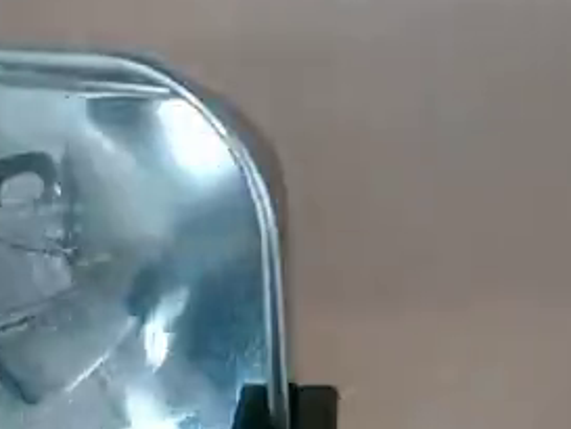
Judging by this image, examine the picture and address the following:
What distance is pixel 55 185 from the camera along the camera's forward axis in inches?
7.96

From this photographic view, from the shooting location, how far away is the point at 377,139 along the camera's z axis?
0.57 metres

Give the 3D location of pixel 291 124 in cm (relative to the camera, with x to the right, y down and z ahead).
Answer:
(0.5, -6.4, 56.5)

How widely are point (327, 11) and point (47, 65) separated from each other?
399 mm

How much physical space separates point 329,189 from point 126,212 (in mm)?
393

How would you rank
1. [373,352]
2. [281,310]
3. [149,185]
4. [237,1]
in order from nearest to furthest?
[281,310]
[149,185]
[237,1]
[373,352]

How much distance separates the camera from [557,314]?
2.020ft

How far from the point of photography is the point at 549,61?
55.7cm

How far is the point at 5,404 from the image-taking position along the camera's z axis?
23.1 cm

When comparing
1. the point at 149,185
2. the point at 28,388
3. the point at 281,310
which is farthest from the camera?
the point at 28,388

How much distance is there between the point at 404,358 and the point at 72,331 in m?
0.44

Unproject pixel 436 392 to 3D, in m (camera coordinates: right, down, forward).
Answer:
(0.117, 0.136, 0.632)

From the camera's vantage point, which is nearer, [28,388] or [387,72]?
[28,388]

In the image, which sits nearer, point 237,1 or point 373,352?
point 237,1

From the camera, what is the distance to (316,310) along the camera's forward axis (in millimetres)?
607

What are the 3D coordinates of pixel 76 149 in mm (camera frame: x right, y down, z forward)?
(-49, -16, 194)

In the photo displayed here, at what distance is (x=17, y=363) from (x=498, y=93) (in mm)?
423

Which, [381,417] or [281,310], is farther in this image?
[381,417]

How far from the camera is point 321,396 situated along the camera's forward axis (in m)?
0.15

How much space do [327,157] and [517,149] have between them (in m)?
0.14

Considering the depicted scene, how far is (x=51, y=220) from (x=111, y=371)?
4.1cm

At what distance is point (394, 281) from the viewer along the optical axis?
602 mm

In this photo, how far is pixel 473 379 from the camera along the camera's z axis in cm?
63.0
